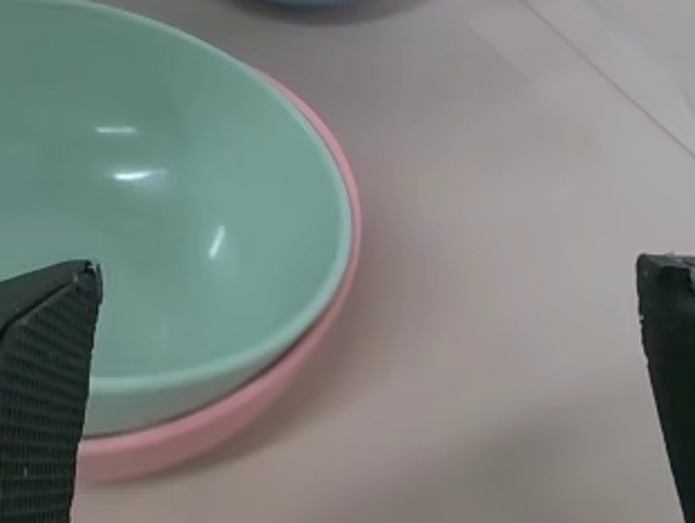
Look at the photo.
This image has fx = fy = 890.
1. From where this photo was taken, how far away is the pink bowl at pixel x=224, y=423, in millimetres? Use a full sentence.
The z-distance from the camera to the pink bowl at pixel x=224, y=423 is 199 mm.
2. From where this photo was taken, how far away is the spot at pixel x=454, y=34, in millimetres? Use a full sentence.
The z-distance from the camera to the spot at pixel x=454, y=34 is 377 mm.
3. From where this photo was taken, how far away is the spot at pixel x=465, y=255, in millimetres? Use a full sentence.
The z-distance from the camera to the spot at pixel x=465, y=255 is 300 mm.
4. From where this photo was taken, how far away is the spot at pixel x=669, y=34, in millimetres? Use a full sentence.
The z-distance from the camera to the spot at pixel x=669, y=34 is 401 mm.
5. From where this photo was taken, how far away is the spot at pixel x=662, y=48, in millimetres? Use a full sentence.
The z-distance from the camera to the spot at pixel x=662, y=48 is 393 mm.
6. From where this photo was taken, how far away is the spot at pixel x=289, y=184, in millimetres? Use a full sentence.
The z-distance from the camera to the spot at pixel x=289, y=184 is 247 mm.
